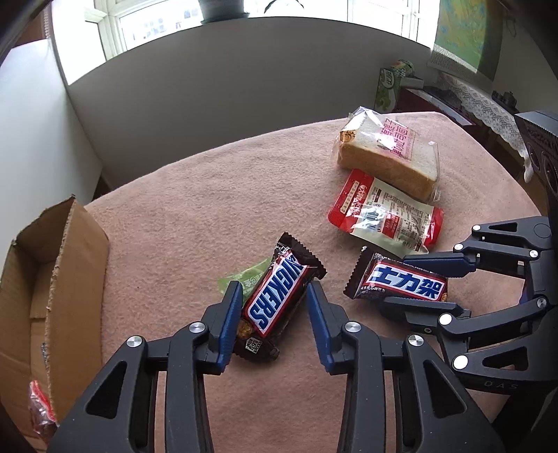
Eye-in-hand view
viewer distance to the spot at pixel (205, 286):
146 mm
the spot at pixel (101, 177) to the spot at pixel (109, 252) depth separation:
359 mm
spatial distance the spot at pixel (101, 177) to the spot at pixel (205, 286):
688 mm
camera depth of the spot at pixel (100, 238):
155 mm
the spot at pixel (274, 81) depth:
576 mm
